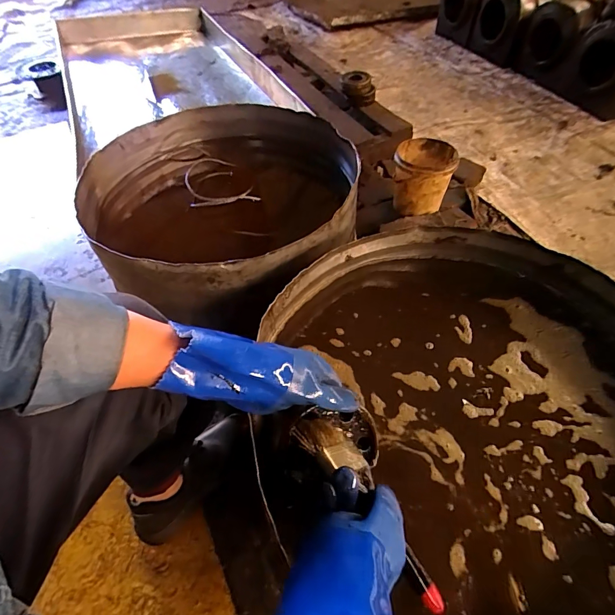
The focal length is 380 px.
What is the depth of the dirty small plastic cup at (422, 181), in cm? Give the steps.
Endpoints: (425, 137), (425, 215)
True size ≈ 20.7 cm
Size in the image = 215 - 137 = 78 px
Distance = focal length × true size / size in the image = 380 × 20.7 / 78 = 100.8 cm
